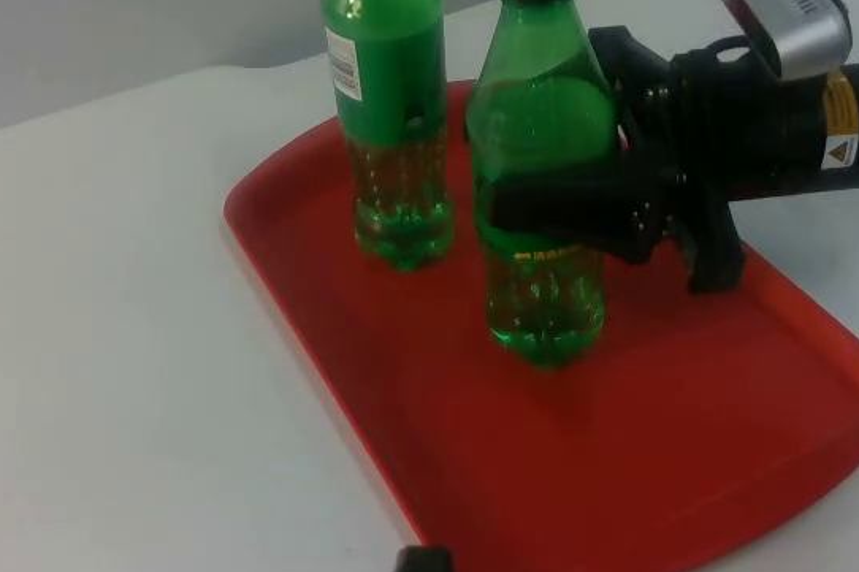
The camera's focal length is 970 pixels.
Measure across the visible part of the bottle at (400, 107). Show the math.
Actual span ≈ 5.7 cm
Endpoints: (338, 110), (446, 105)
Apparent span = √((446 - 338)² + (110 - 105)²) = 108 px
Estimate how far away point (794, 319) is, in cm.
54.3
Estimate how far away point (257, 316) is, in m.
0.57
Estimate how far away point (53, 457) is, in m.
0.51
